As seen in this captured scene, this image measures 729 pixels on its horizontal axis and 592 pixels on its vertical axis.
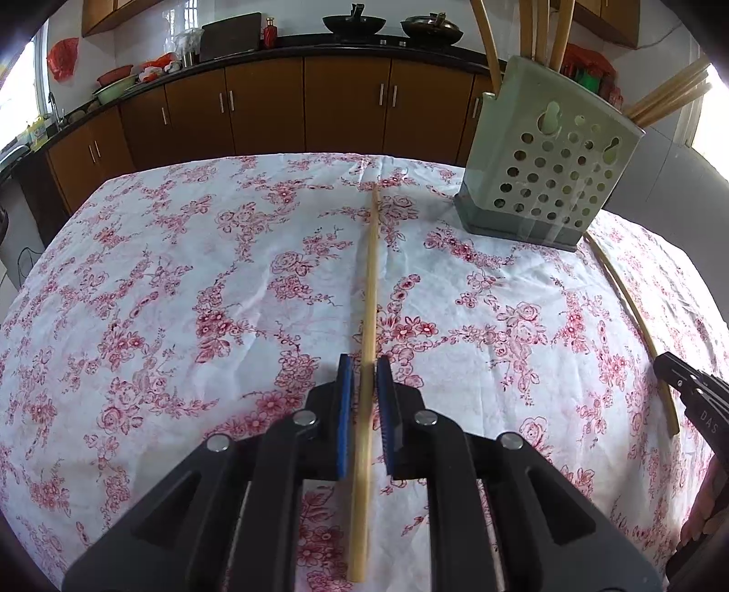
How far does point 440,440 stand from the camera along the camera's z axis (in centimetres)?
6.7

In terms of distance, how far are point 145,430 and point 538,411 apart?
0.202m

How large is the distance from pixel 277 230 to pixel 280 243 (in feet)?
0.054

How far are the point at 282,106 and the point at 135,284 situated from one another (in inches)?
49.54

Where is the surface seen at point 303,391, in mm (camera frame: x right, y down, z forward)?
(-27, 43, 121)

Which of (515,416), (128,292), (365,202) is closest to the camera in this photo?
(515,416)

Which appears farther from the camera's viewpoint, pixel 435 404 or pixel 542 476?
pixel 435 404

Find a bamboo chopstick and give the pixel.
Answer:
(374,273)

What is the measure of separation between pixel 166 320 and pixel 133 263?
78 mm

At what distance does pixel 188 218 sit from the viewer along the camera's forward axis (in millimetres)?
199

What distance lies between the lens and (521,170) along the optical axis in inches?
6.33

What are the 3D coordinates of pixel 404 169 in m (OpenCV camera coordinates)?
(0.043, -0.133, 0.268)

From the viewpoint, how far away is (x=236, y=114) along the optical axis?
41.04 inches

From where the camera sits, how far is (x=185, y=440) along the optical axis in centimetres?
9.8

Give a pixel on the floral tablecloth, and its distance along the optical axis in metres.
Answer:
[205,283], 0.157 metres

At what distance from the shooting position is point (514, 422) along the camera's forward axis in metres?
0.115

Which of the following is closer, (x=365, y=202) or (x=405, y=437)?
(x=405, y=437)

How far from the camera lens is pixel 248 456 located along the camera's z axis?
2.58 inches

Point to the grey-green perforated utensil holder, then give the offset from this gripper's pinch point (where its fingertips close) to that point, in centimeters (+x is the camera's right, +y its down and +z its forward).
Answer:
(546,173), offset (13.5, -12.6, 2.7)

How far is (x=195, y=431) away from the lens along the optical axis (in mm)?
102
